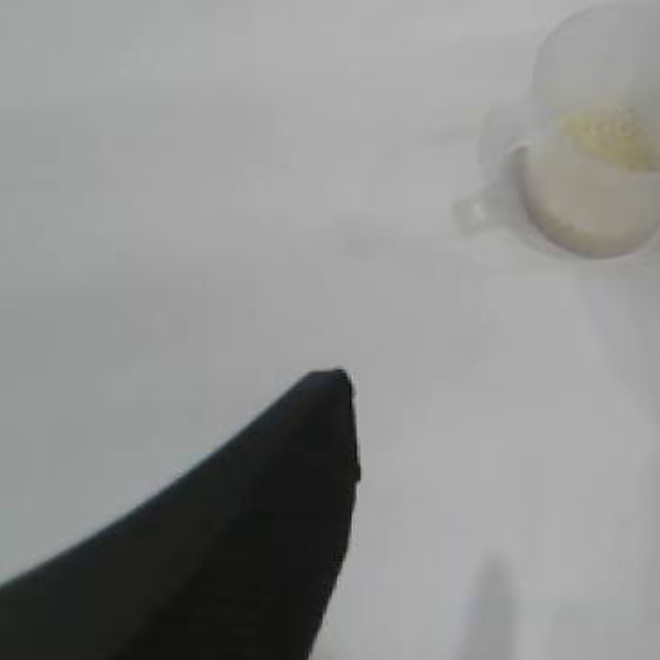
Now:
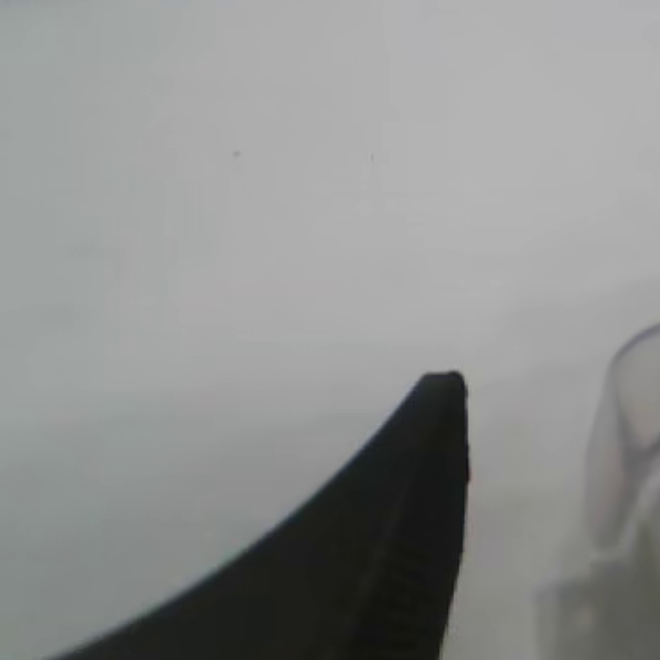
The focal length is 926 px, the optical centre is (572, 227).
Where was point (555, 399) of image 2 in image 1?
[461, 86]
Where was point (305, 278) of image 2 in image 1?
[329, 5]
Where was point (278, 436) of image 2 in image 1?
[320, 89]
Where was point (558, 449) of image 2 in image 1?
[460, 111]
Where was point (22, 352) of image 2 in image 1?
[180, 30]
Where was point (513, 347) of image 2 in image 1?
[442, 57]
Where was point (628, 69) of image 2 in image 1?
out of view
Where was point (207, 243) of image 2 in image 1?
out of view
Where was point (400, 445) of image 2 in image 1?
on the gripper
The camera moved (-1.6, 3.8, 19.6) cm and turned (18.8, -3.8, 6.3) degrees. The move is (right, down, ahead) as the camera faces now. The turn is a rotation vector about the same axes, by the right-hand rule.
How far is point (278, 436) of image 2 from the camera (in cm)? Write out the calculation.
Match in image 1: (320, 89)
Lens distortion: small
With the camera's turn undone = (320, 89) rotated by (-18.8, 3.8, -6.3) degrees = (386, 420)
Disparity in x = 386 - 278 = 108 px
Pixels from centre = 386 - 572 = -186 px
Depth = (focal length * move right - pixels from centre * move ahead) / disparity = (926 * (-1.6) - (-186) * 19.6) / 108 = (-1481.6 - (-3645.6)) / 108 = 2164 / 108 = 20.0 cm
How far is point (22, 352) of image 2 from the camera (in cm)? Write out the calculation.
Match in image 1: (180, 30)
Lens distortion: small
With the camera's turn undone = (180, 30) rotated by (-18.8, 3.8, -6.3) degrees = (252, 377)
Disparity in x = 252 - 22 = 230 px
Pixels from centre = 252 - 572 = -320 px
Depth = (focal length * move right - pixels from centre * move ahead) / disparity = (926 * (-1.6) - (-320) * 19.6) / 230 = (-1481.6 - (-6272)) / 230 = 4790.4 / 230 = 20.8 cm
